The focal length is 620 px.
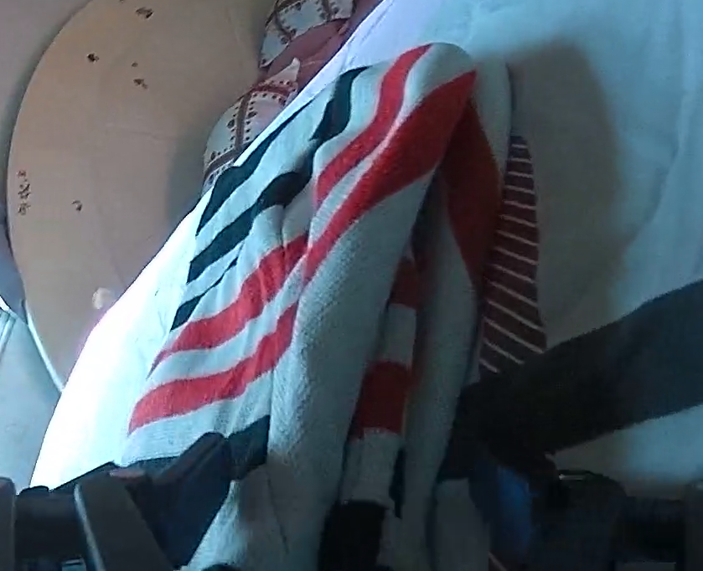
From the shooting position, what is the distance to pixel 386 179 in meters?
0.142

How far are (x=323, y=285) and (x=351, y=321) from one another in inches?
0.41

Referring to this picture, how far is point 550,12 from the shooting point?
202mm

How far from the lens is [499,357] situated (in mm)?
155

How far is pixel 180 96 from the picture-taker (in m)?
1.691

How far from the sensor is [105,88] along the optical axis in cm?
155.6

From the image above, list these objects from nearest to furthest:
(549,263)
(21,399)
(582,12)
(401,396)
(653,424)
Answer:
(653,424)
(401,396)
(549,263)
(582,12)
(21,399)

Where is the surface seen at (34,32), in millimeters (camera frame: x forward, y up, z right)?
(1550, 750, -926)

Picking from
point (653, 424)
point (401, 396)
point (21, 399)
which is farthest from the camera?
point (21, 399)

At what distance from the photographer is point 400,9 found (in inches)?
13.35

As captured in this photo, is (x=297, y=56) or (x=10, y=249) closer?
(x=10, y=249)

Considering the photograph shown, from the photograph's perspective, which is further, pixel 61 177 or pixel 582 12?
pixel 61 177

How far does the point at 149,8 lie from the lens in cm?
173.2

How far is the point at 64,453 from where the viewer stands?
29.34 inches

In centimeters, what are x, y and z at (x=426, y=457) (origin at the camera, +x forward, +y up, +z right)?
(13.7, -3.9, 1.7)

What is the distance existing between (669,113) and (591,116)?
0.030m

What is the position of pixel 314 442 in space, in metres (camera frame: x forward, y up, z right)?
(0.118, -0.030, -0.007)

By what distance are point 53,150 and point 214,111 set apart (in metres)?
0.505

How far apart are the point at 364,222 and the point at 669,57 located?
94 millimetres

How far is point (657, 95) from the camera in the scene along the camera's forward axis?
14.2 cm

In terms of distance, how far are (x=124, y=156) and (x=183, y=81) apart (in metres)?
0.334

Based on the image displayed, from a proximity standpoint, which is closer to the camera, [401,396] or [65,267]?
[401,396]

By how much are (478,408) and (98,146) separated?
1.556 metres
